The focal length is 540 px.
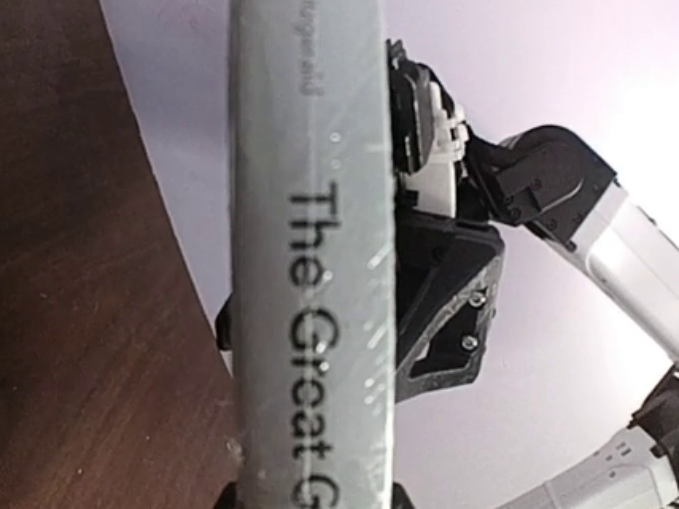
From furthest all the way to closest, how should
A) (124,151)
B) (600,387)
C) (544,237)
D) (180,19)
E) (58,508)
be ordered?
1. (600,387)
2. (180,19)
3. (124,151)
4. (544,237)
5. (58,508)

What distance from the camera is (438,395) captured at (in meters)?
0.561

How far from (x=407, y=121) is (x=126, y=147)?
25.0 centimetres

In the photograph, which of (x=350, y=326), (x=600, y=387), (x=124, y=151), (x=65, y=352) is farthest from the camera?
(x=600, y=387)

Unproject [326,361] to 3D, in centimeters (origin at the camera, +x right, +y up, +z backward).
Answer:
(-0.1, -1.1, -5.6)

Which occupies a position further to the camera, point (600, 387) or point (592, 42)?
point (600, 387)

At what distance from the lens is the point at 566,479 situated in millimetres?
372

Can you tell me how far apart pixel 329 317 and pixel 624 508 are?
0.389 m

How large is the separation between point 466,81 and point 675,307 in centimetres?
26.2

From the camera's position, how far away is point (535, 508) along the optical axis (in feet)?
1.192

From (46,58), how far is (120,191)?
0.345 feet

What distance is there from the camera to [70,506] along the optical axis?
0.664 feet

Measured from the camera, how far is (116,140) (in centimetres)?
35.6

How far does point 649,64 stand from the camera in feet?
1.467

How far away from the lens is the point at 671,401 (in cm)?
34.7

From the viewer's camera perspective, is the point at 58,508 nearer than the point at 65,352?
Yes

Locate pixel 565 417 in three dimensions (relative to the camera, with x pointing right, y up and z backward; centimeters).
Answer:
(26.8, -19.3, -57.8)

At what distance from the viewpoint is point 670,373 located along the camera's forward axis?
0.370 meters

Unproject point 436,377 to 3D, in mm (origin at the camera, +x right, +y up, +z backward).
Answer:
(41, -51, -218)

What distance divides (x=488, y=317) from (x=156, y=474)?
0.212 meters

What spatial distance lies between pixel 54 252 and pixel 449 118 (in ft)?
0.666

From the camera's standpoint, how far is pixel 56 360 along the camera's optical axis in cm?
22.8

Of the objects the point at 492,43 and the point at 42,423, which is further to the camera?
the point at 492,43
